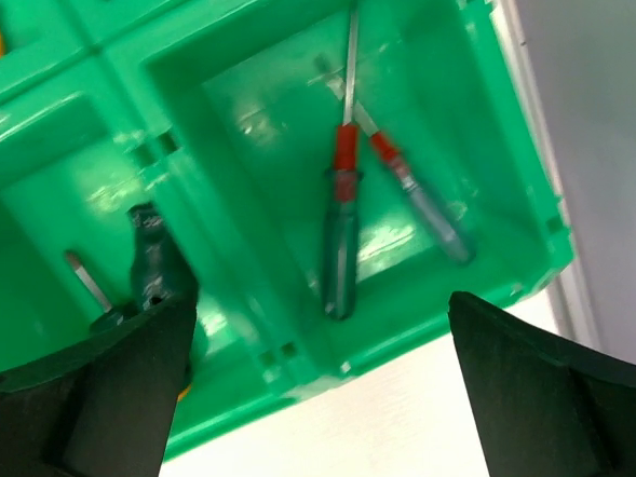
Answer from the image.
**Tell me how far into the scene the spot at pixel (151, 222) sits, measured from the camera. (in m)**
Roughly 0.208 metres.

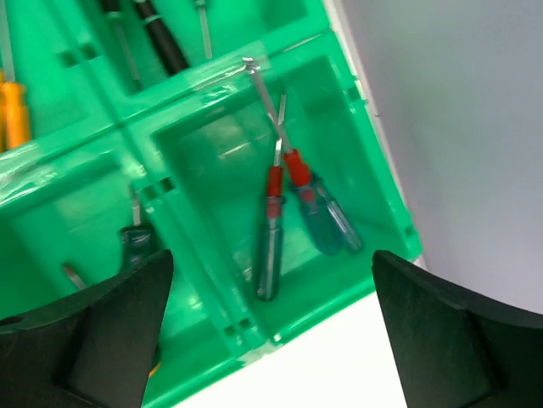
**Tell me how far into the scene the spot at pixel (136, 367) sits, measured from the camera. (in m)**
Roughly 0.109 metres.

